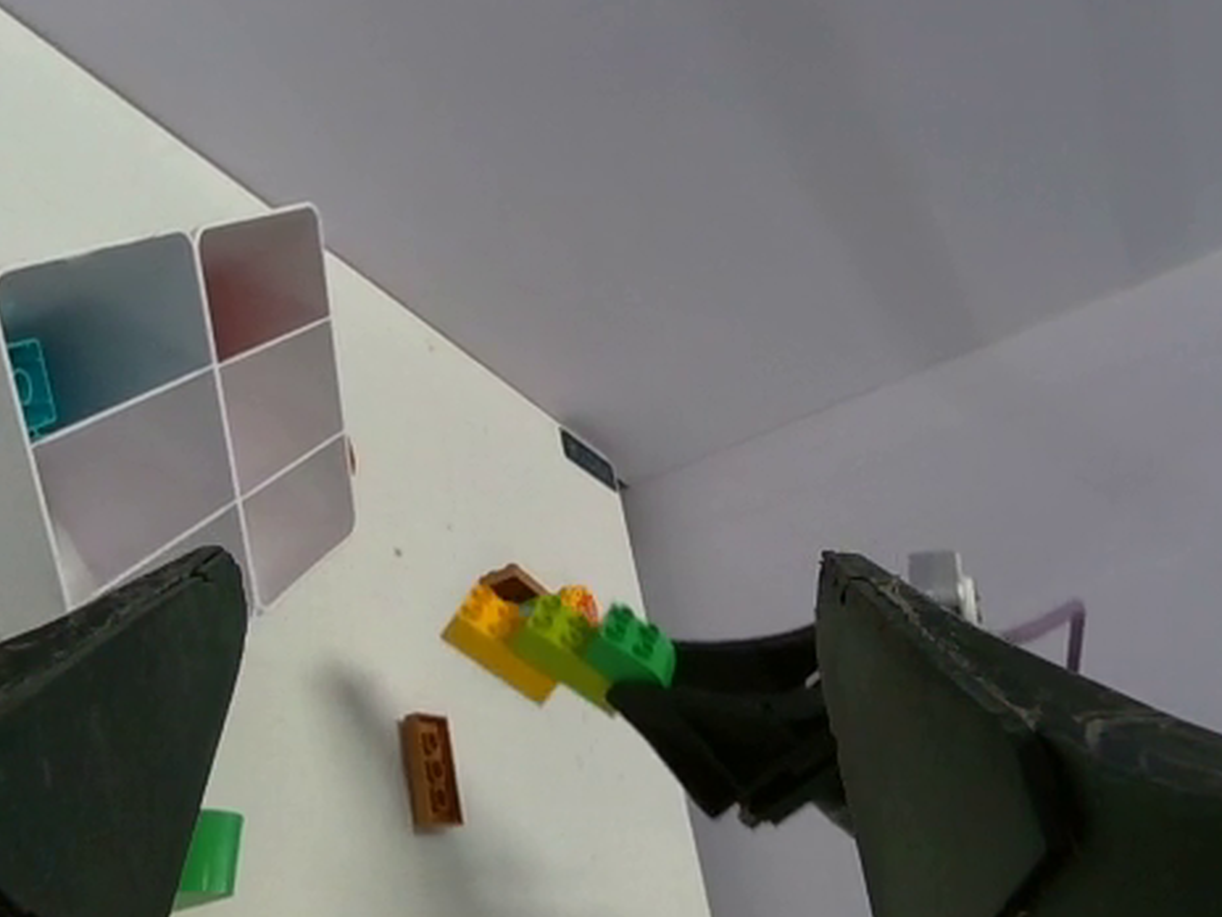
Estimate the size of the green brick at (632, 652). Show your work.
Physical span: about 4.3 cm
Edge pixels: (601, 630), (671, 681)
Apparent span = sqrt((671 - 601)^2 + (681 - 630)^2) = 87 px
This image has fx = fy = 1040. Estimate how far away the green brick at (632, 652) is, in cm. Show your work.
Depth = focal length * physical span / apparent span = 1040 * 4.3 / 87 = 51.4 cm
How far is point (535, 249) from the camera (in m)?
0.770
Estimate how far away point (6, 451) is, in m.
0.308
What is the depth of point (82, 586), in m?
0.432
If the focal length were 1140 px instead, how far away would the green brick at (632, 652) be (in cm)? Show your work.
Depth = focal length * physical span / apparent span = 1140 * 4.3 / 87 = 56.3 cm
